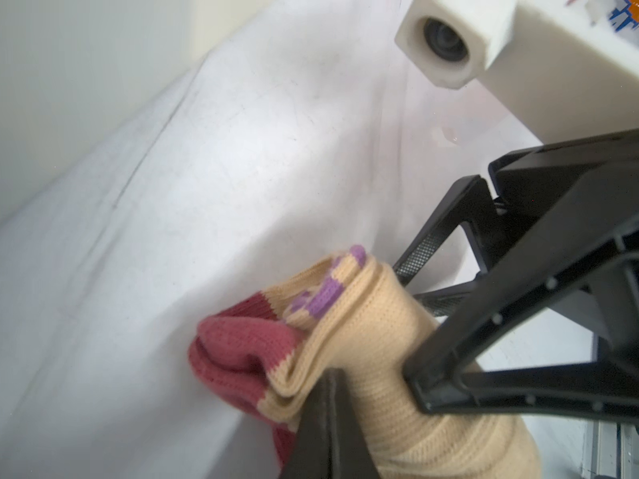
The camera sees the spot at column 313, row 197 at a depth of 14.0 centimeters.
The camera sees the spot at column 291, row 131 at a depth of 14.6 centimeters.
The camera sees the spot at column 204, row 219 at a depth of 11.3 centimeters.
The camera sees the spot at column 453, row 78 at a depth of 9.5 centimeters.
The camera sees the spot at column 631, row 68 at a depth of 7.0 centimeters.
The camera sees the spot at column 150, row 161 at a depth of 11.1 centimeters.
